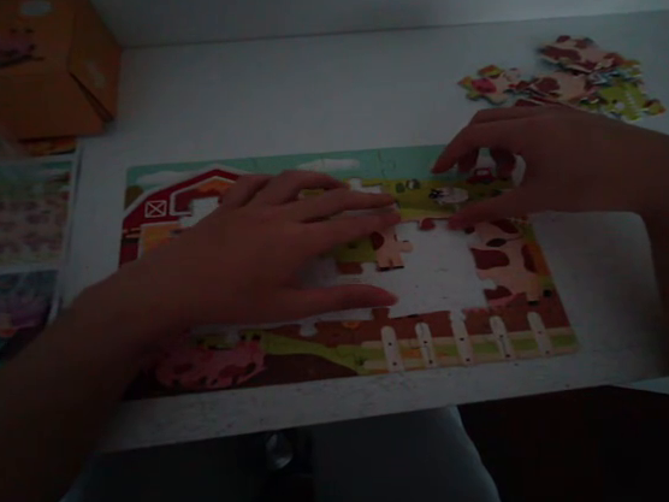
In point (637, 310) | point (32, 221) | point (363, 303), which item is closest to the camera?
point (363, 303)

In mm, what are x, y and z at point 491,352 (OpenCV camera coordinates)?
(106, 90, 247)

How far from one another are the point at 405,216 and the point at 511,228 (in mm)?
81

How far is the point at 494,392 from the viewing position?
0.238 m

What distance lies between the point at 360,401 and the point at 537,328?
0.137 metres

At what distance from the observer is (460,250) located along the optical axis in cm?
27.7

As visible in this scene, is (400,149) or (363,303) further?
(400,149)

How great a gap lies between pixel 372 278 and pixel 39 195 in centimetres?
27.2

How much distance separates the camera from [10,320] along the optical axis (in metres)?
0.262

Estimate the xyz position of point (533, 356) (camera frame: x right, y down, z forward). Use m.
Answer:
(0.135, 0.094, 0.246)

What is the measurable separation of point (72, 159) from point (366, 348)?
0.306 metres

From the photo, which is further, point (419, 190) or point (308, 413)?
point (419, 190)

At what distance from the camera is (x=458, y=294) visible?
0.866 feet

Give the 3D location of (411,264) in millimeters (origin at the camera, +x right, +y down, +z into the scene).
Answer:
(57, 13, 272)

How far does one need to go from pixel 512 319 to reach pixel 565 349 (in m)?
0.042

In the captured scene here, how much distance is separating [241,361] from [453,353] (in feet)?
0.462

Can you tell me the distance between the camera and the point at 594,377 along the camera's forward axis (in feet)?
0.793

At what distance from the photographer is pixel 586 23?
0.363 m

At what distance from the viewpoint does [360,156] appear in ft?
1.017

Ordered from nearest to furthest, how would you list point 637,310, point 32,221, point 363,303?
point 363,303
point 637,310
point 32,221

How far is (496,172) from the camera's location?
29.9 cm

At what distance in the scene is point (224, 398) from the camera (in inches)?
9.50

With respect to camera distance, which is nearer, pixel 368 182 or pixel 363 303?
pixel 363 303
